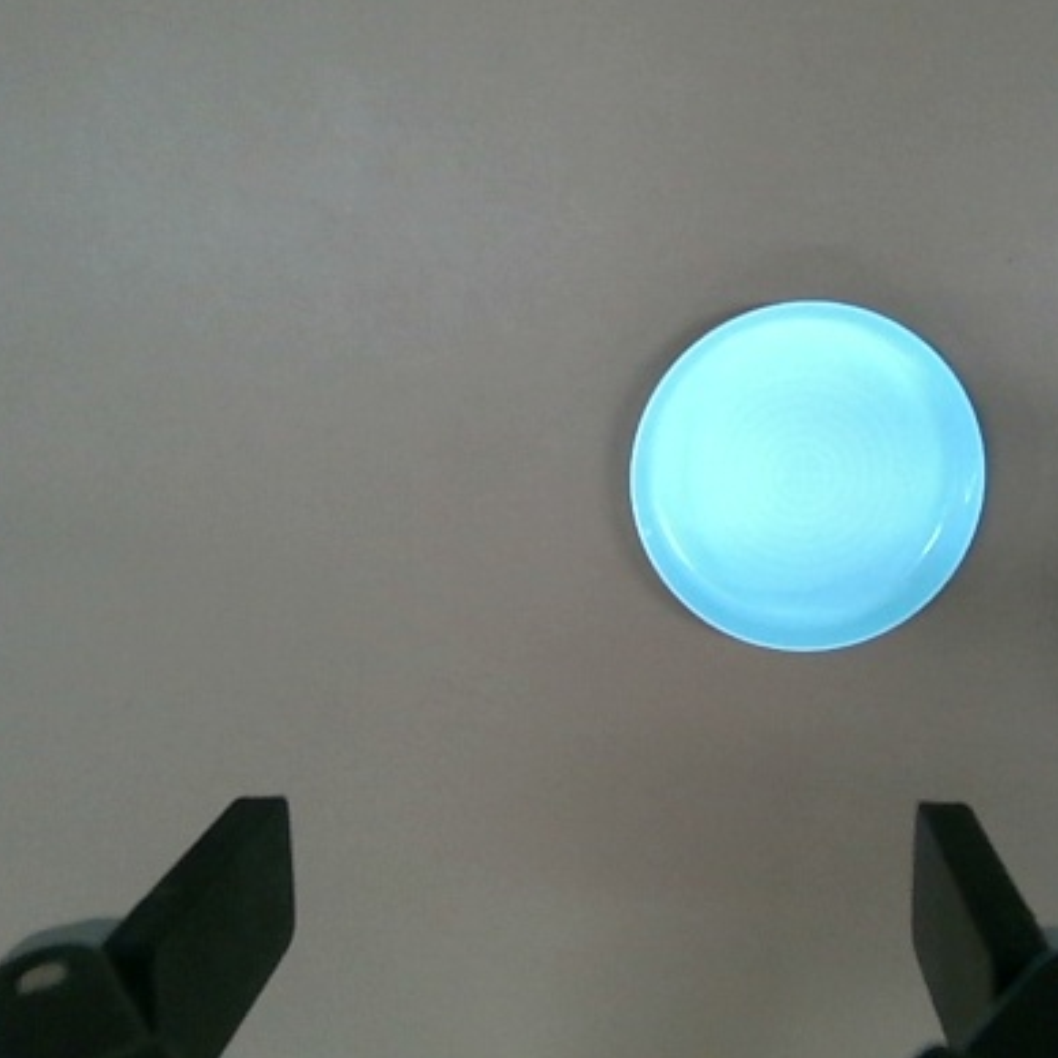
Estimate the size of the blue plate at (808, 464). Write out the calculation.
Physical size ≈ 18.5 cm
Edges: (631, 475), (983, 475)
Apparent size = 983 − 631 = 352 px
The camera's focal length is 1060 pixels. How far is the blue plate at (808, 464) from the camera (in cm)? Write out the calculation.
Distance from the camera = focal length × physical size ÷ apparent size = 1060 × 18.5 ÷ 352 = 55.7 cm
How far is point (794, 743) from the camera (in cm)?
59.5
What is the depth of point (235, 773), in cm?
59.6
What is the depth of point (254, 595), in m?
0.581
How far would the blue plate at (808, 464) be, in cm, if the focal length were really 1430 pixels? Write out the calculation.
Distance from the camera = focal length × physical size ÷ apparent size = 1430 × 18.5 ÷ 352 = 75.2 cm
